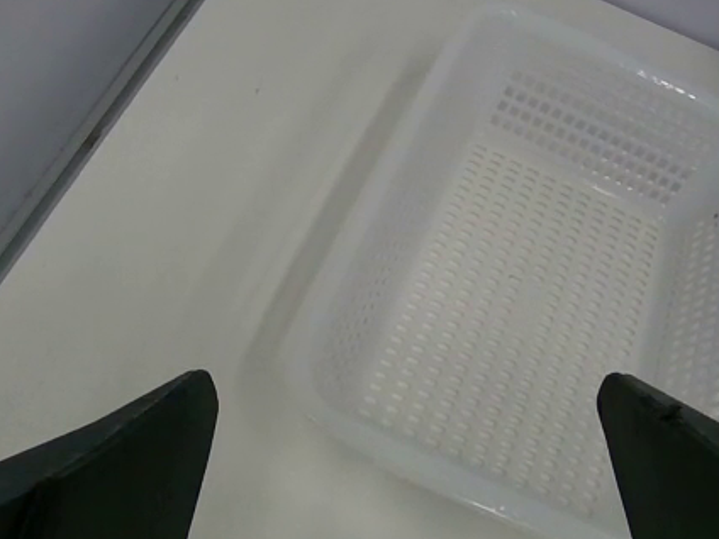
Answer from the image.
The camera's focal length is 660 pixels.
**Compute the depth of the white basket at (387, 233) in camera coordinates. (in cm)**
41 cm

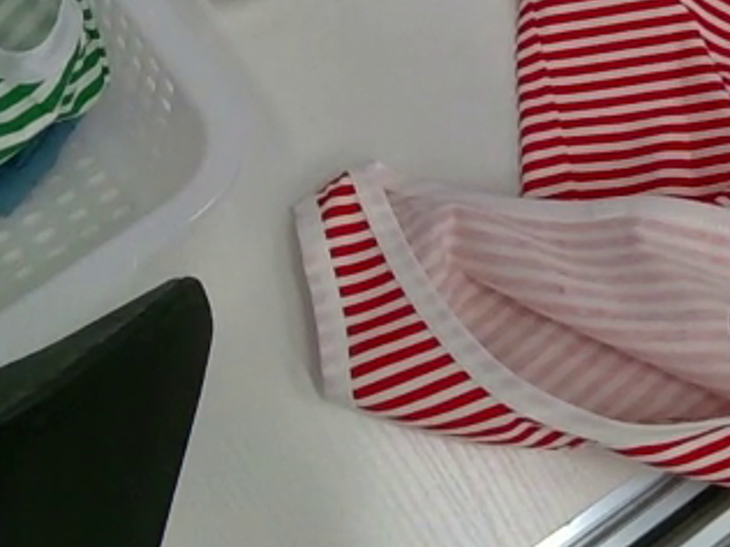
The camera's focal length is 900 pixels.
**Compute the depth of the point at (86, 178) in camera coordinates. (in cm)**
43 cm

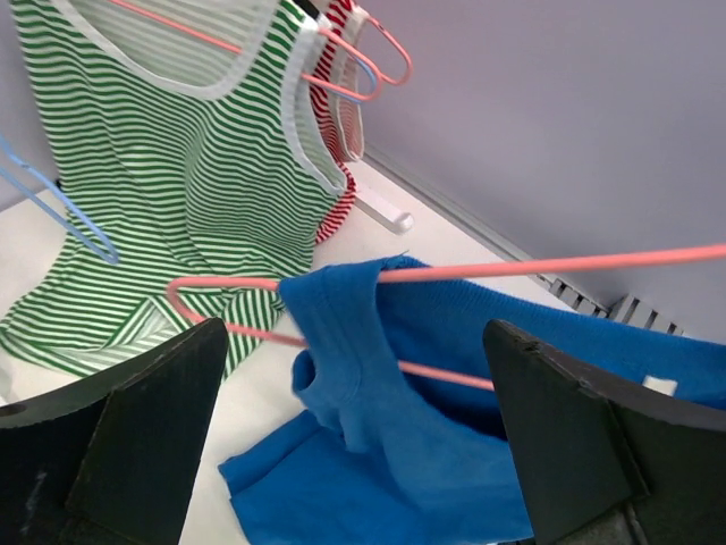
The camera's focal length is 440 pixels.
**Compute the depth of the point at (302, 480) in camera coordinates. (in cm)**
45 cm

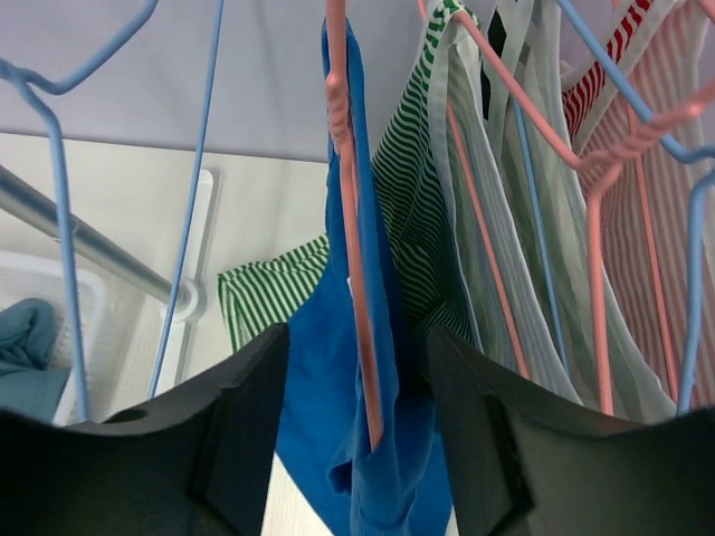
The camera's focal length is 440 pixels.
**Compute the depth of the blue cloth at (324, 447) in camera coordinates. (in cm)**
50 cm

